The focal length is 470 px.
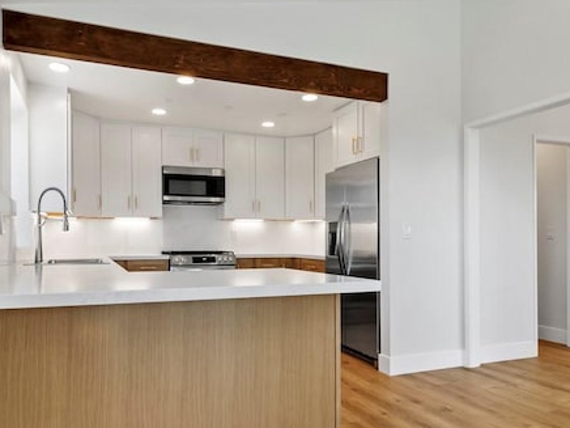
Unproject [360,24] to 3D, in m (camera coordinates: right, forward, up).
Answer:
(0.57, 3.67, 1.45)

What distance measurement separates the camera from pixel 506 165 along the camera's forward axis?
13.7ft

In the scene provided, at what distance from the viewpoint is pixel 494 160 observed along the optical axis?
412cm

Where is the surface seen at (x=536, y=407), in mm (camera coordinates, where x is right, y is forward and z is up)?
(1568, 2927, -1211)

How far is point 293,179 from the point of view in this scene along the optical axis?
232 inches

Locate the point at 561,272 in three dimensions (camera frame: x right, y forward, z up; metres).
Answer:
(2.75, 4.75, -0.59)

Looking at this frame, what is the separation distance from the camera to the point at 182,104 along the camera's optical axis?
4.48m

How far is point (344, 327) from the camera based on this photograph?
4.45 metres

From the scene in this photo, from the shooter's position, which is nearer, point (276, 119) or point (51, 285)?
point (51, 285)

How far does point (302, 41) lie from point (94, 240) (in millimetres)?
3364

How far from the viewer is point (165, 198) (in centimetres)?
529

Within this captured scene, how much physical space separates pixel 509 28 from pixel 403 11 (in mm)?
796

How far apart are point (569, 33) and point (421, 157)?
124 centimetres

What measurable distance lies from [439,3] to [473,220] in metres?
1.81

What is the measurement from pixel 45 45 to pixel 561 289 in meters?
4.97

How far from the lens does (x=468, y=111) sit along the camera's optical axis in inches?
154

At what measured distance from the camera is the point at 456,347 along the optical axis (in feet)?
12.8

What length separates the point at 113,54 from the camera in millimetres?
2904

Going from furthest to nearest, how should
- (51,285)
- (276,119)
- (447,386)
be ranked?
(276,119) → (447,386) → (51,285)

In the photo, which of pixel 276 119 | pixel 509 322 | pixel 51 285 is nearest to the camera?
pixel 51 285

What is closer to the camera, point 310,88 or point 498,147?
point 310,88

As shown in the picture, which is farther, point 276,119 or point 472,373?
point 276,119

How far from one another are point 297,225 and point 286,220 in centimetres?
26
